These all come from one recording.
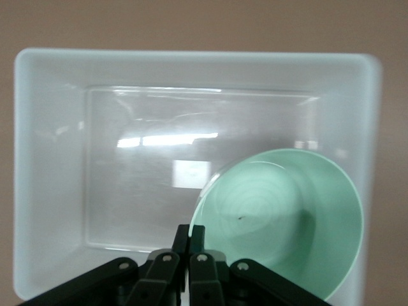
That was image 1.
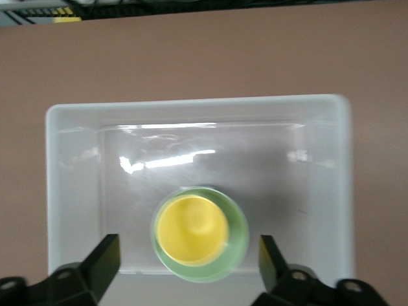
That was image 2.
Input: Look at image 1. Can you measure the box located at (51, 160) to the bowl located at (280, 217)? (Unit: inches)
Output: roughly 10.0 inches
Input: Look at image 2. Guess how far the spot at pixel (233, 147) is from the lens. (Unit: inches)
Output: roughly 14.2 inches
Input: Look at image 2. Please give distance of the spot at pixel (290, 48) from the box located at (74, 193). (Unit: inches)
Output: roughly 14.1 inches
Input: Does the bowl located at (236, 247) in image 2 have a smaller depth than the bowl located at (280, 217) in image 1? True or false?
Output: false
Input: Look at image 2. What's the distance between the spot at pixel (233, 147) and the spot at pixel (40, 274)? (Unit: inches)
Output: roughly 13.8 inches
